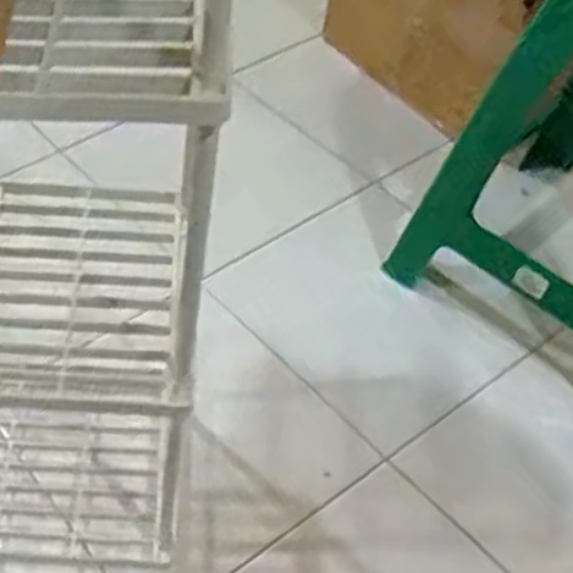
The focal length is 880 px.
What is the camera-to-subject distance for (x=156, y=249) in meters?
0.700

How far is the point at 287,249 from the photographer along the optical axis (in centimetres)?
109.4

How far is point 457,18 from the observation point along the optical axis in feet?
4.085

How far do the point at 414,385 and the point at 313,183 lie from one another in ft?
1.467

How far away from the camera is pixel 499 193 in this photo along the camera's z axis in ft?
3.937

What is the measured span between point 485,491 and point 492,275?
270 millimetres

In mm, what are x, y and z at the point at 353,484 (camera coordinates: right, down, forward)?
(63, 196, 900)

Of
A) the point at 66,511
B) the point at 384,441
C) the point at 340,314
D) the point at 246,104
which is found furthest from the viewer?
the point at 246,104

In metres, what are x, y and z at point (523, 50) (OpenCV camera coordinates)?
(0.225, -0.230, 0.919)

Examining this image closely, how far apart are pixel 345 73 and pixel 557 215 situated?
362 mm

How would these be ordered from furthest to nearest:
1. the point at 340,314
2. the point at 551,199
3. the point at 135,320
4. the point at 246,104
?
the point at 246,104 > the point at 551,199 > the point at 340,314 > the point at 135,320

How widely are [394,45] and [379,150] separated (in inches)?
6.13

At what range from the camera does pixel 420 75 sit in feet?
4.382

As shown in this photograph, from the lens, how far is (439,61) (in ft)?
4.280

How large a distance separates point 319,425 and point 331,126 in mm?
553

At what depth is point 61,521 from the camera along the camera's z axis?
0.804 metres

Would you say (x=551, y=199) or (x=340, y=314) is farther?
(x=551, y=199)

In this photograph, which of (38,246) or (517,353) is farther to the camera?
(517,353)

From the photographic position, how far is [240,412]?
93.9cm

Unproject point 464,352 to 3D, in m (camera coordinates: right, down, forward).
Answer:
(0.192, 0.074, 1.032)

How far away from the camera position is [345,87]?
1.329 metres

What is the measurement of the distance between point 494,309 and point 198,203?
676mm
